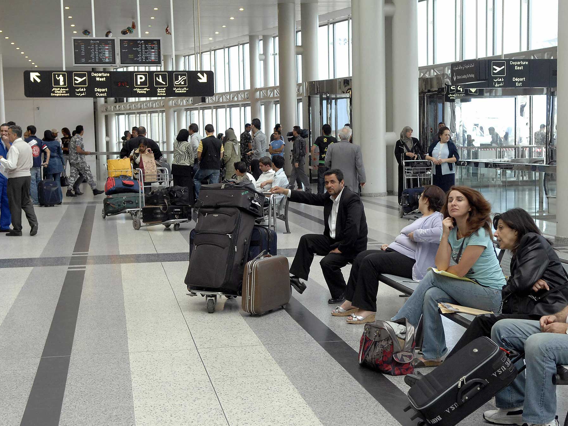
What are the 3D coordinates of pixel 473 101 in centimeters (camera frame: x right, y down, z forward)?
(516, -304, 1900)

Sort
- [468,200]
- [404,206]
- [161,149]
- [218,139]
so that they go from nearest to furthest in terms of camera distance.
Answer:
[468,200]
[404,206]
[218,139]
[161,149]

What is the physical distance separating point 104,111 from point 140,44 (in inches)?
1336

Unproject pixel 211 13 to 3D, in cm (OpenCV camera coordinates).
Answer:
(-260, -717, 2536)

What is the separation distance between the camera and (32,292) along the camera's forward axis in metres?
7.00

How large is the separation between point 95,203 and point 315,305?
11.7 metres

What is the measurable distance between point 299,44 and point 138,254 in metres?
25.1

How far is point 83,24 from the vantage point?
86.2ft

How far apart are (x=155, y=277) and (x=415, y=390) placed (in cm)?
482

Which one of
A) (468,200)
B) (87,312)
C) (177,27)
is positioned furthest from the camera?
(177,27)

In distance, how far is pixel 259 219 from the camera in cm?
690

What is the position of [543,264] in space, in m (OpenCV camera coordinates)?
(1.38, 0.27, 3.69)

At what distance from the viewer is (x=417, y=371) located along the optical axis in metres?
4.03

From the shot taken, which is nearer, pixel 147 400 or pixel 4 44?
pixel 147 400

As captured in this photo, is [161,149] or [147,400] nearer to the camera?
[147,400]

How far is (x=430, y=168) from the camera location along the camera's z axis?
45.3 ft

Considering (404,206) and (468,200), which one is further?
(404,206)

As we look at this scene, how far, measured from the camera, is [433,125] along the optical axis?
18719mm

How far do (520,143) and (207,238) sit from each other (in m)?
15.1

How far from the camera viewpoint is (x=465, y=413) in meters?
3.29

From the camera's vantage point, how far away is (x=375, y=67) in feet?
52.3

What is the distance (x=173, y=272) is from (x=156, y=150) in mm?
8036

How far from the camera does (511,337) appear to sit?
352cm
